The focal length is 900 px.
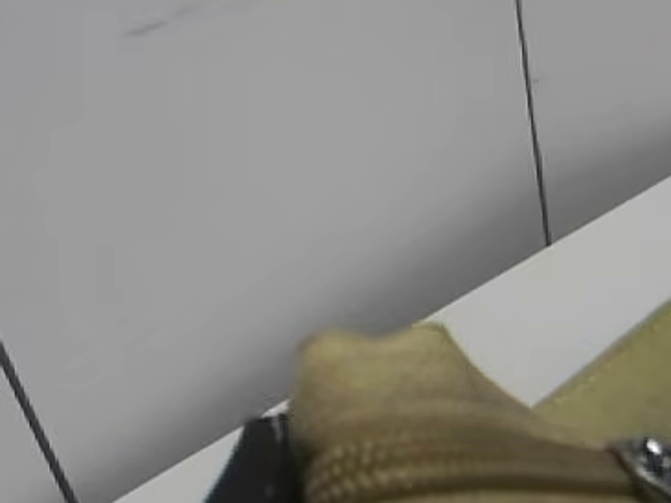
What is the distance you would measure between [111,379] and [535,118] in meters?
0.325

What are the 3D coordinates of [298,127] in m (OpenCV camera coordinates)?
(-0.021, -0.070, 0.508)

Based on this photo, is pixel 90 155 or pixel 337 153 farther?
pixel 337 153

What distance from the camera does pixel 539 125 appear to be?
0.613 m

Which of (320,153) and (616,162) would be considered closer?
(320,153)

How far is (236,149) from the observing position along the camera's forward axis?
48.9 centimetres

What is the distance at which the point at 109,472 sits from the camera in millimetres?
505

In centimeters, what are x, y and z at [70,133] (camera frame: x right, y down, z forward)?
(-12.8, -5.8, 43.4)

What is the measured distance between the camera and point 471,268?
621 mm

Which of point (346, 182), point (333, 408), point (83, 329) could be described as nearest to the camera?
point (333, 408)

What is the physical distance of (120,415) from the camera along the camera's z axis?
0.499 meters

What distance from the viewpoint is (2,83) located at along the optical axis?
408 millimetres

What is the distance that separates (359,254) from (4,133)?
0.230m

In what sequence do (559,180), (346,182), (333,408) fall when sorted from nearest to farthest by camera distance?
(333,408), (346,182), (559,180)

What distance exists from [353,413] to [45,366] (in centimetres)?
39.5

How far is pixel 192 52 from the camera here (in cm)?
45.7

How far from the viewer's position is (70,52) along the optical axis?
422 mm

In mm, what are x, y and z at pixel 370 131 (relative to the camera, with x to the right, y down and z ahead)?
(21, -71, 536)

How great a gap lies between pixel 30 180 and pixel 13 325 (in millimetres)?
75

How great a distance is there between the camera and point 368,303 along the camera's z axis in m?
0.578

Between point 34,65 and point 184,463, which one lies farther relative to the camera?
point 184,463

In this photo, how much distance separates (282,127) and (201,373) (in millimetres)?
150

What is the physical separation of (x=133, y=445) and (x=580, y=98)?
0.371 metres
